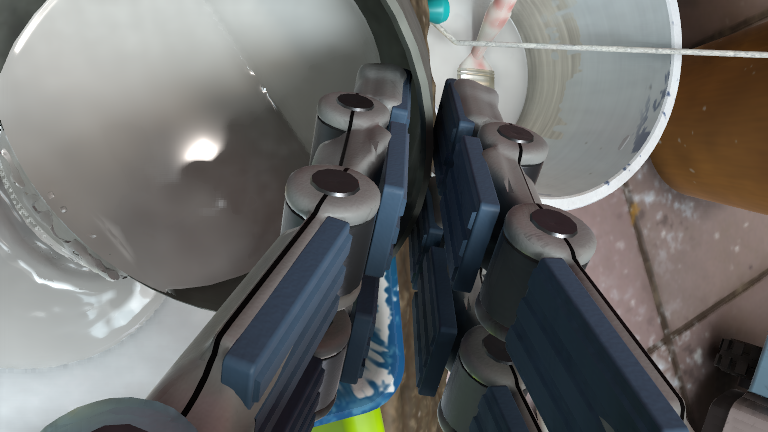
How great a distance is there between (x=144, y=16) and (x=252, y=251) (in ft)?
0.254

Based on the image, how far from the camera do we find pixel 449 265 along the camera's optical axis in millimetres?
112

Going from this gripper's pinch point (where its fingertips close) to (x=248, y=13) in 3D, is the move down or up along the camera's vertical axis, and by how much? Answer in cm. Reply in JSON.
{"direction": "up", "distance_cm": 5.4}

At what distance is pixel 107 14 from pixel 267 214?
0.244 ft

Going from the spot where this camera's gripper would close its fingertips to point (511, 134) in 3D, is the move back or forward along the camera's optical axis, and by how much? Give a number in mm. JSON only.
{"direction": "back", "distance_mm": 24}

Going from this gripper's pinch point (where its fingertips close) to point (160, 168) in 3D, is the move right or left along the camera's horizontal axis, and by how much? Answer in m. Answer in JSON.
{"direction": "left", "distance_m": 0.074}

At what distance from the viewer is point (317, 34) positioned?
0.593 ft

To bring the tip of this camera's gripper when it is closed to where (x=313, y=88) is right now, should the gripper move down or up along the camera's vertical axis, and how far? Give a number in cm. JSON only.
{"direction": "up", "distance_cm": 3.3}

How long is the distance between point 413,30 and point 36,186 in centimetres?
11.7

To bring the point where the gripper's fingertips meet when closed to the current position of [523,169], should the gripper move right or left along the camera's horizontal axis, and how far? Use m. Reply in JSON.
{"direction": "right", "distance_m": 0.022}

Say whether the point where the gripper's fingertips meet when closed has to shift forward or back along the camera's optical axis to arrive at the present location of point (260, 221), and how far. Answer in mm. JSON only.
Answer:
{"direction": "forward", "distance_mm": 48}

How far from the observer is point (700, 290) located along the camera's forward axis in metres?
0.969

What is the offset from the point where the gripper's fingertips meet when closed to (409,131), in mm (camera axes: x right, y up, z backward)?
(1, 19, -31)

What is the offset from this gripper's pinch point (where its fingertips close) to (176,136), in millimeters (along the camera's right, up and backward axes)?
(-69, 18, -36)

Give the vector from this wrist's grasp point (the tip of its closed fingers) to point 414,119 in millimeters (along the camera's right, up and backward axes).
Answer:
(2, 22, -28)

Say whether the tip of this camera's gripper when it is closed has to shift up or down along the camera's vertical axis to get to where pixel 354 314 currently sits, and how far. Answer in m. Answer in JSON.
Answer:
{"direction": "down", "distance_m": 0.025}

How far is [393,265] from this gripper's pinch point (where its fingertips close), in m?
0.116

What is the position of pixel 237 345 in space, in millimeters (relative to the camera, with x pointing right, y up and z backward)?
(-15, -14, -64)

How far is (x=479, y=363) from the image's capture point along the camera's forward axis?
10.8cm

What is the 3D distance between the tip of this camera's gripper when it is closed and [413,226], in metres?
0.018
